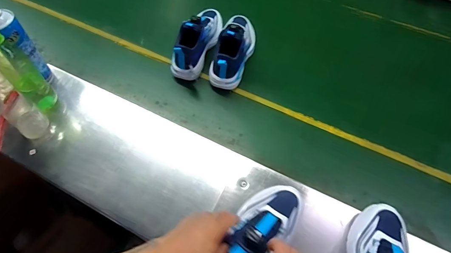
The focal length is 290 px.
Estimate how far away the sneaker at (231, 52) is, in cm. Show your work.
Opposite edges: (244, 16), (222, 89)
Real size parallel to the image plane ≈ 20.1 cm
Apparent size = √((244 - 222)² + (89 - 16)²) = 76 px
Distance = focal length · real size / apparent size = 290 · 20.1 / 76 = 76.7 cm
